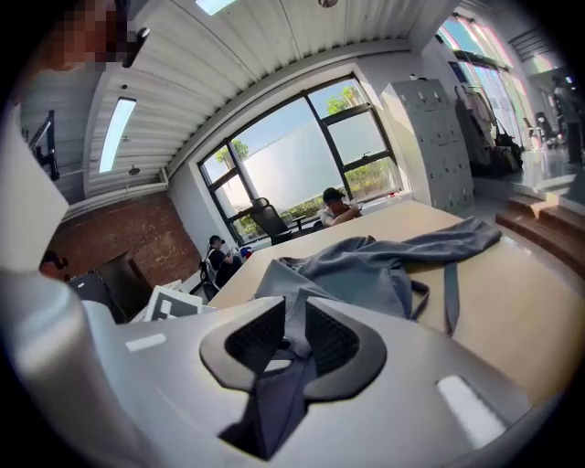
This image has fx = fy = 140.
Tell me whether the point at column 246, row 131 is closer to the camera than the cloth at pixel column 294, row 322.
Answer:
no
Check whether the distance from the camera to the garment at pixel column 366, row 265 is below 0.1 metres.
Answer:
no
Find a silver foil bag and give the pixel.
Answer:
I can't tell, because I don't see any silver foil bag.
